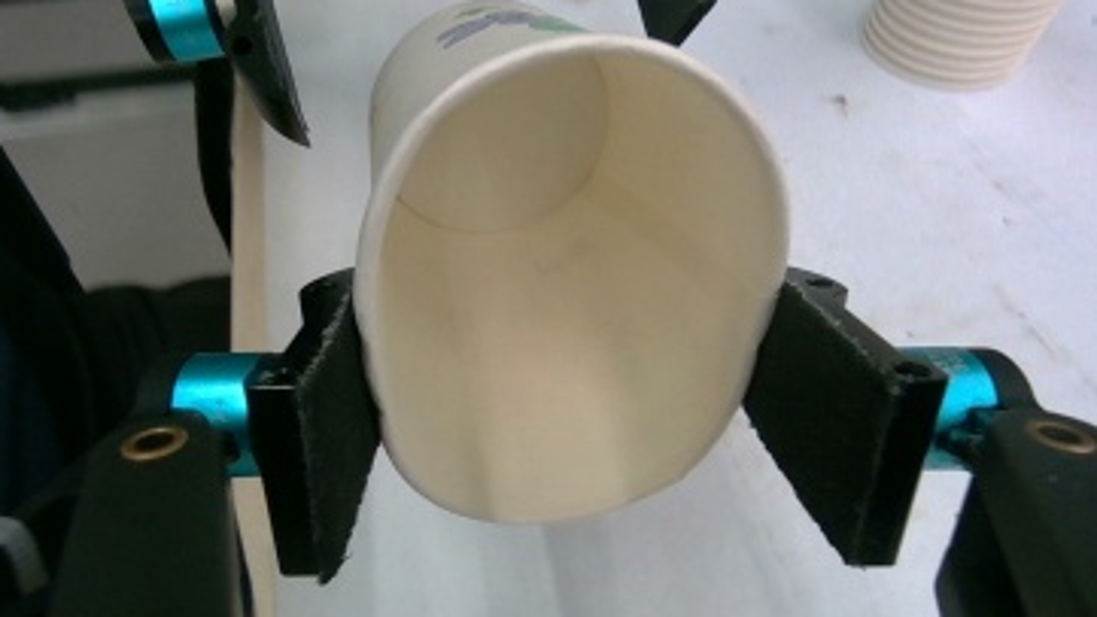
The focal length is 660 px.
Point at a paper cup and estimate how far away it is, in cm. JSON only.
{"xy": [572, 250], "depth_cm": 15.2}
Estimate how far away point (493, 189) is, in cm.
15.6
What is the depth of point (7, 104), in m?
1.229
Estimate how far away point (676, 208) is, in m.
0.119
